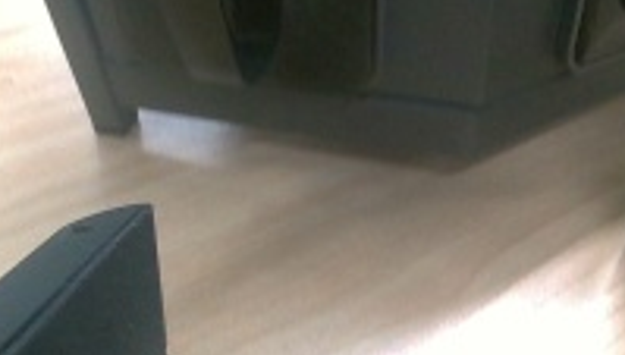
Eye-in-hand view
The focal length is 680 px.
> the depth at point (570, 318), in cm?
Estimated at 20.0 cm.
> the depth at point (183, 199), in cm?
Estimated at 23.8 cm.
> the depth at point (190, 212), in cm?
Estimated at 23.4 cm.
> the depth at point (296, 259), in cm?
Estimated at 21.9 cm.
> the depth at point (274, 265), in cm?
Estimated at 21.7 cm.
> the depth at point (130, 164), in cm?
Estimated at 25.2 cm.
